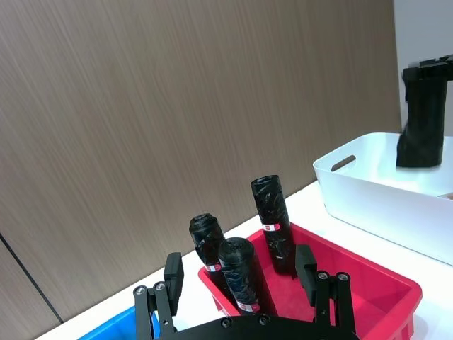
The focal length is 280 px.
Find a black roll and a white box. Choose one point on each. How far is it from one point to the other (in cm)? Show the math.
Black roll: at (266, 188), depth ~ 42.5 cm
White box: at (391, 202), depth ~ 42.2 cm
Difference across the image ~ 19.2 cm
Depth difference = 42.5 - 42.2 = 0.3 cm
Straight-line distance = sqrt(difference across the image**2 + depth difference**2) = sqrt(19.2**2 + 0.3**2) = 19.2 cm
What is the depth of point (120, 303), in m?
0.523
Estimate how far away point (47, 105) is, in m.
0.445
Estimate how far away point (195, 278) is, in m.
0.529
